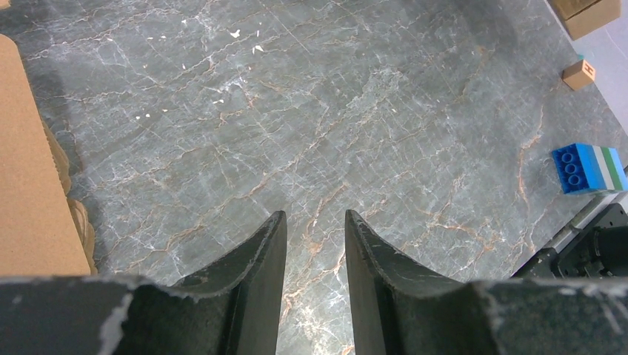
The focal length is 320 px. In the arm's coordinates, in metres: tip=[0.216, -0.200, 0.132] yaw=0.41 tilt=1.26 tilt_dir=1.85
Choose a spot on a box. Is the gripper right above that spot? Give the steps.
Box: at (40, 242)
Going straight down, the gripper lands at: (260, 251)
Gap right in the picture ≈ -0.132 m
Gap up in the picture ≈ -0.005 m, ignoring height (the point only appears above the landing spot because of the viewpoint)
Picture right, in the arm's axes = (cos(yaw), sin(yaw)) = (cos(0.41), sin(0.41)) = (0.917, 0.399)
Picture up, in the arm's axes = (-sin(yaw), cos(yaw)) = (-0.399, 0.917)
Move = gap right · picture right + gap up · picture up = -0.132 · (0.917, 0.399) + (-0.005) · (-0.399, 0.917) = (-0.119, -0.057) m
New position = tip + move = (0.216, -0.200) + (-0.119, -0.057) = (0.097, -0.257) m
Distance to move = √((-0.119)² + (-0.057)²) = 0.132 m
Lined up (within 0.02 m)? 0.132 ≥ 0.02, so no
